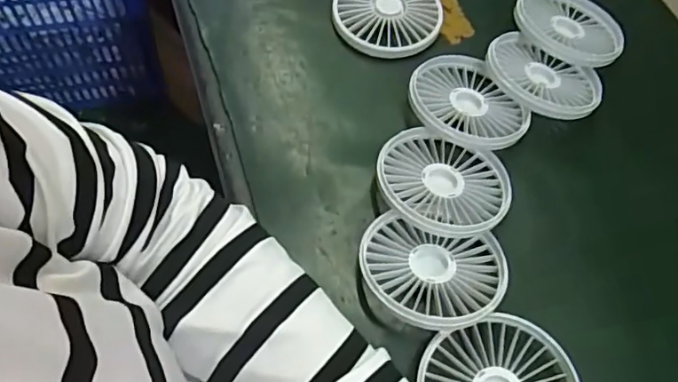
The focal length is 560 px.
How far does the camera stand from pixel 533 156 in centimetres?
40.9

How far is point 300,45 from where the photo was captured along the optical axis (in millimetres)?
438

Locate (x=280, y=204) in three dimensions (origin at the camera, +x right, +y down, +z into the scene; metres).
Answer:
(-0.039, 0.009, 0.373)

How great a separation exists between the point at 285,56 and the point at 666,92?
1.024ft

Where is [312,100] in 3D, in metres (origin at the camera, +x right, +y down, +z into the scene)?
(-0.020, -0.068, 0.418)

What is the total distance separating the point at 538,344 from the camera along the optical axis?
327 millimetres

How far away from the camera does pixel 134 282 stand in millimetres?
264

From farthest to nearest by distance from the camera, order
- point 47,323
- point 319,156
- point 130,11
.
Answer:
1. point 130,11
2. point 319,156
3. point 47,323

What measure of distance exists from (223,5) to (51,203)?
0.28 meters

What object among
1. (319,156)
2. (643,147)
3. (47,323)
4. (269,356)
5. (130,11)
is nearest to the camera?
(47,323)

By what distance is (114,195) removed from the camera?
0.25m

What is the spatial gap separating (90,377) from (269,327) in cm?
8.8

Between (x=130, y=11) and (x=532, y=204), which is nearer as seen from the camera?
(x=532, y=204)

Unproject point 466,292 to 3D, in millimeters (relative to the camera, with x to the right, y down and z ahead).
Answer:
(77, 62, 338)

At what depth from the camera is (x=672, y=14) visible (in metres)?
0.49

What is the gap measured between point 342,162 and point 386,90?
73 mm

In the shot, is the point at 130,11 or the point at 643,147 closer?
the point at 643,147

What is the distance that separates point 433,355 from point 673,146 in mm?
270

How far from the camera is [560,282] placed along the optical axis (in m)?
0.38

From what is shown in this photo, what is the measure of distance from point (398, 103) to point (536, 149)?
0.11m

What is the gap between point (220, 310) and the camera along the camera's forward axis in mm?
264

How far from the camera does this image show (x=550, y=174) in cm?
40.9
